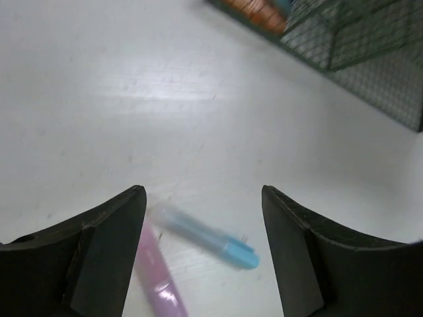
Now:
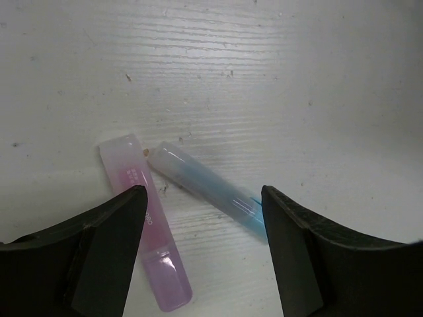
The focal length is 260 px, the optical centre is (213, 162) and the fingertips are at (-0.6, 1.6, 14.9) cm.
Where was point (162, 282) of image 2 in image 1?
[164, 309]
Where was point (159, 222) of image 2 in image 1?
[159, 261]
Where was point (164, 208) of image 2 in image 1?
[162, 250]
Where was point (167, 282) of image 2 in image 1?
[168, 309]
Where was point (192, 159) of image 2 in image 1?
[180, 211]
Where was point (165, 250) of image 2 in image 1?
[166, 283]
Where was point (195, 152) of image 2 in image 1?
[180, 206]
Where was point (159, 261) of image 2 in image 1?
[162, 292]
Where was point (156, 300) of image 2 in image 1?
out of view
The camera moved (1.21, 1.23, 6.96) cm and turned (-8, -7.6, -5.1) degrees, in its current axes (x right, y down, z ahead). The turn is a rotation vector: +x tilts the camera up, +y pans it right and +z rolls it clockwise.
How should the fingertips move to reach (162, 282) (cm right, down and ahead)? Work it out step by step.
Same point in image 1: (164, 309)
Lens distortion: small
Corrected for the turn = (164, 309) rotated by (8, 7.6, 5.1) degrees = (191, 259)
Disparity in x = 191 - 162 = 29 px
Pixels from centre = 191 - 213 = -22 px
Depth = (focal length * move right - pixels from centre * move ahead) / disparity = (260 * 1.21 - (-22) * 6.96) / 29 = (314.6 - (-153.12)) / 29 = 467.72 / 29 = 16.1 cm
Right of the camera = (x - centre x) * depth / focal length = (162 - 213) * 16.1 / 260 = -3.2 cm
Down from the camera = (y - centre y) * depth / focal length = (282 - 162) * 16.1 / 260 = 7.4 cm
From the fingertips = (right, down, depth) - fingertips = (-3.2, 7.4, 16.1) - (-0.6, 1.6, 14.9) = (-2.6, 5.8, 1.2) cm
Between the fingers? no
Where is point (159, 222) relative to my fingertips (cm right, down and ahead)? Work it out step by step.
Same point in image 1: (159, 261)
Lens distortion: small
Corrected for the turn = (159, 261) rotated by (8, 7.6, 5.1) degrees = (189, 216)
Disparity in x = 189 - 159 = 30 px
Pixels from centre = 189 - 213 = -24 px
Depth = (focal length * move right - pixels from centre * move ahead) / disparity = (260 * 1.21 - (-24) * 6.96) / 30 = (314.6 - (-167.04)) / 30 = 481.64 / 30 = 16.1 cm
Right of the camera = (x - centre x) * depth / focal length = (159 - 213) * 16.1 / 260 = -3.3 cm
Down from the camera = (y - centre y) * depth / focal length = (222 - 162) * 16.1 / 260 = 3.7 cm
From the fingertips = (right, down, depth) - fingertips = (-3.3, 3.7, 16.1) - (-0.6, 1.6, 14.9) = (-2.7, 2.1, 1.2) cm
Between the fingers? no
